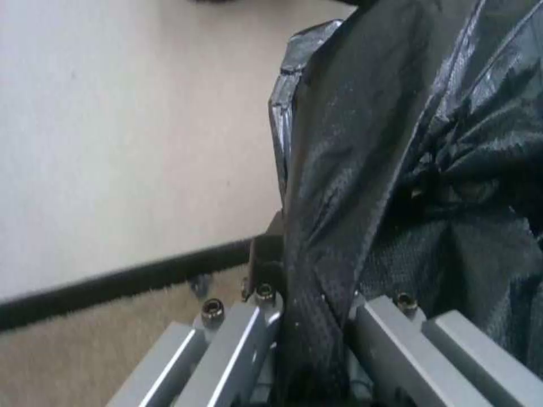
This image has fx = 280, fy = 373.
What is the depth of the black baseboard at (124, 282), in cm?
49.5
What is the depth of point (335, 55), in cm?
11.4
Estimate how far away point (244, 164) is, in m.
0.489
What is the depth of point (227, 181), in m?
0.495
